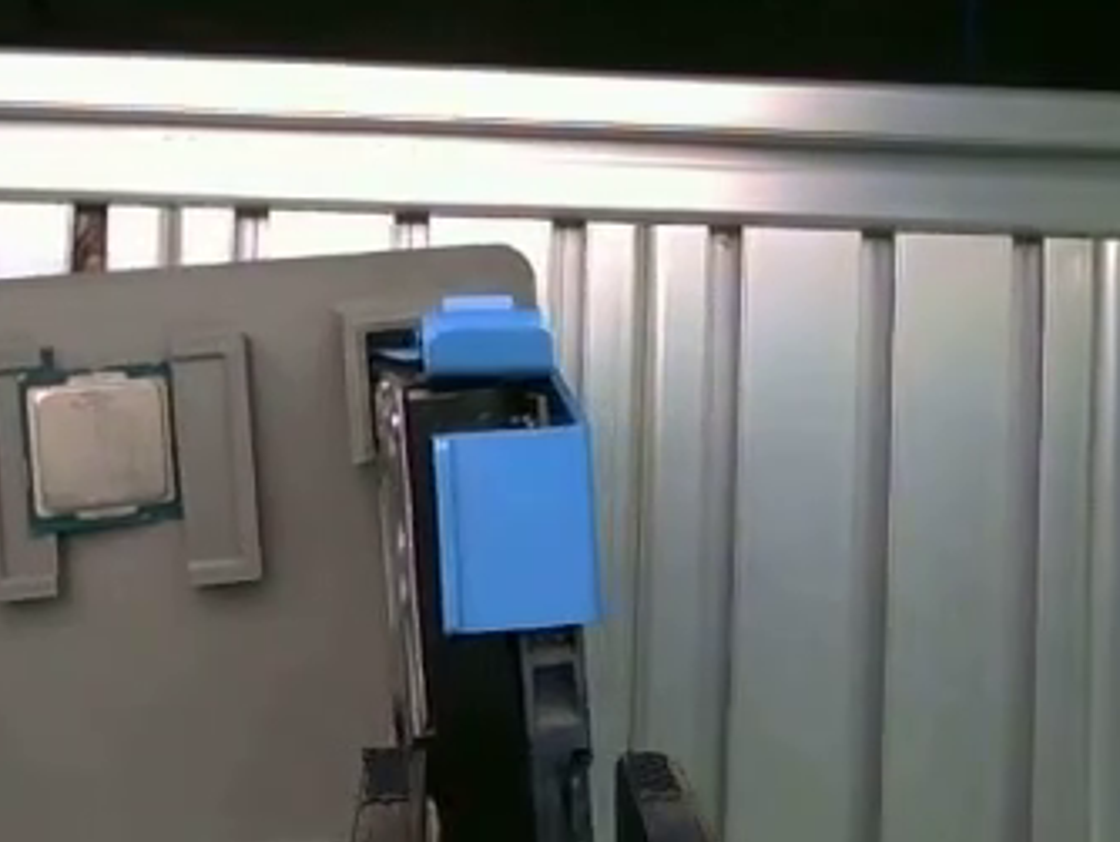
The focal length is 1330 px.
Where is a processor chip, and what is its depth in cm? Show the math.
Position in the image: (98, 427)
Endpoints: (96, 372), (105, 516)
Apparent size = sqrt((105 - 96)**2 + (516 - 372)**2) = 144 px
True size ~ 3.4 cm
Distance from the camera = focal length * true size / apparent size = 1330 * 3.4 / 144 = 31.4 cm
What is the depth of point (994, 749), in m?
0.336
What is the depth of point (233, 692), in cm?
32.0
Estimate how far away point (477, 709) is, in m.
0.176
